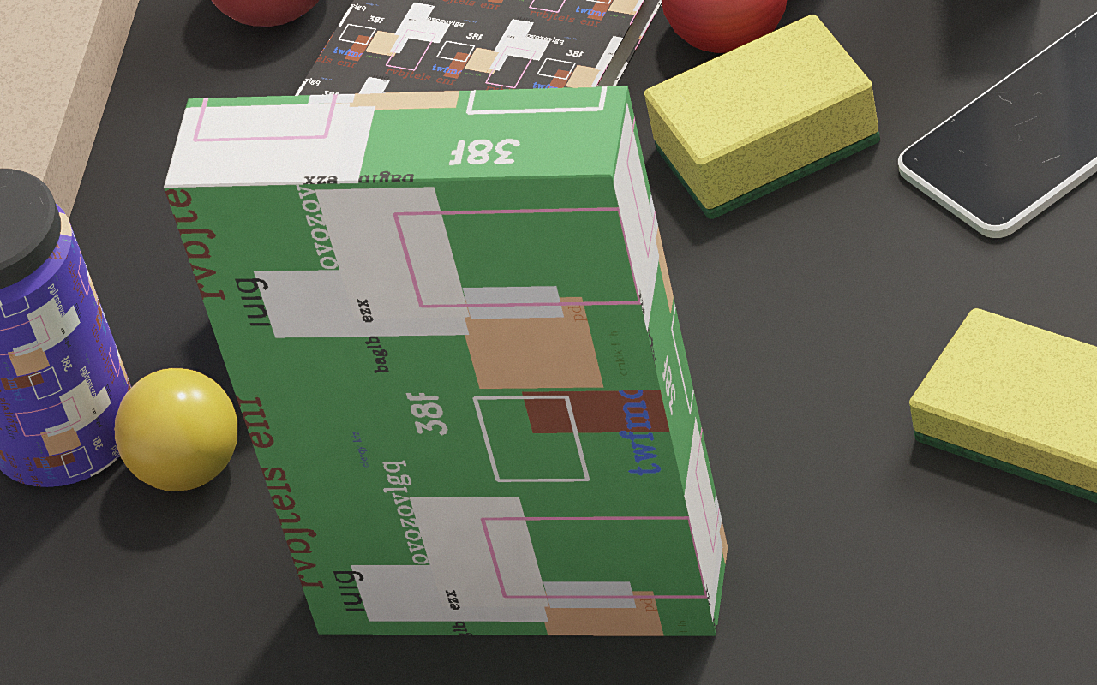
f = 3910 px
I want to know how far the point at (677, 306) is from the camera. 1.84 metres
the sponge at (763, 116) further from lens than the box at (457, 358)
(Y/N) Y
What is the distance between the camera and the ball at (176, 429)? 1.77 metres
